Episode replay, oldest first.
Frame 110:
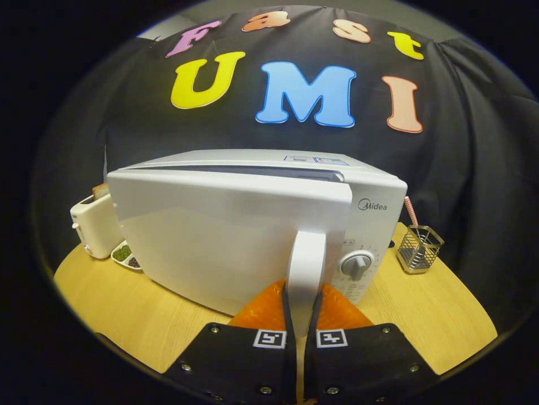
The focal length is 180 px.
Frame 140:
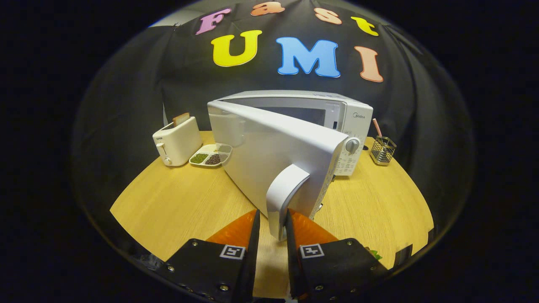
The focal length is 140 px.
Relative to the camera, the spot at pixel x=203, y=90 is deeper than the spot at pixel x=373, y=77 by 8 in.
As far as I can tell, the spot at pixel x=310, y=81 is 24 in from the camera.
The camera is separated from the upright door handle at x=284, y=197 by 4 in.
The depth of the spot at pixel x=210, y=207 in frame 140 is 12 in.
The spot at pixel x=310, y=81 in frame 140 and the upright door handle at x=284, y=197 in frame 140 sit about 29 in from each other.
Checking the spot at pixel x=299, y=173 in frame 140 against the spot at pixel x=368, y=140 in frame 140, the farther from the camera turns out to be the spot at pixel x=368, y=140 in frame 140.
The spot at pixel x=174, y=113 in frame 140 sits 30 in from the camera.
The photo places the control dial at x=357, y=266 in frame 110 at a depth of 7 in.
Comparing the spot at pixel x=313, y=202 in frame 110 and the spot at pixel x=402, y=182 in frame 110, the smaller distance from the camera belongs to the spot at pixel x=313, y=202 in frame 110.
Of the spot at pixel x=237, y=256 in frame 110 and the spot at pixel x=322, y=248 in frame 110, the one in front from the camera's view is the spot at pixel x=322, y=248 in frame 110.
